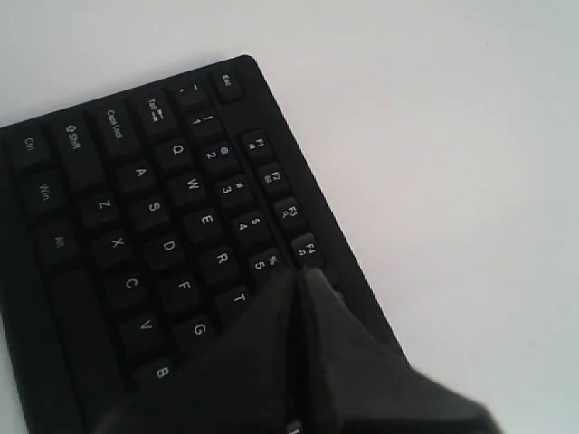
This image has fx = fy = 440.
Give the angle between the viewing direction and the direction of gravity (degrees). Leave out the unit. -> 19
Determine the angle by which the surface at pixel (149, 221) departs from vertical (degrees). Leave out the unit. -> 89
